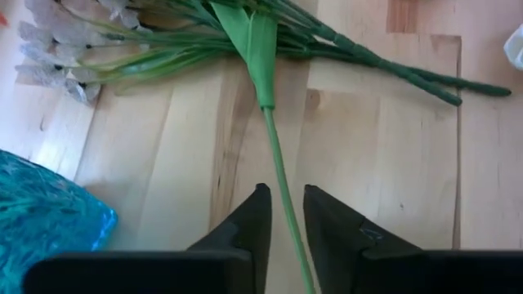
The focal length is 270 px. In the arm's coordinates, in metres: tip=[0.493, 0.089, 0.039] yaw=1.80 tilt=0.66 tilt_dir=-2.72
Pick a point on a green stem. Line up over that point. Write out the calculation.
Green stem: at (277, 163)
Going straight down, the gripper lands at: (292, 204)
Offset right in the image ≈ -0.008 m
Offset up in the image ≈ 0.022 m
Image right, in the arm's axes = (cos(yaw), sin(yaw)) = (cos(1.80), sin(1.80)) = (-0.227, 0.974)
Image up, in the arm's axes = (-sin(yaw), cos(yaw)) = (-0.974, -0.227)
Move = offset right × image right + offset up × image up = -0.008 × (-0.227, 0.974) + 0.022 × (-0.974, -0.227) = (-0.020, -0.013) m
Goal = tip + move = (0.493, 0.089) + (-0.020, -0.013) = (0.473, 0.076) m
Length of the move = √((-0.020)² + (-0.013)²) = 0.024 m
Lined up before moving (within 0.02 m)? 0.024 ≥ 0.02, so no
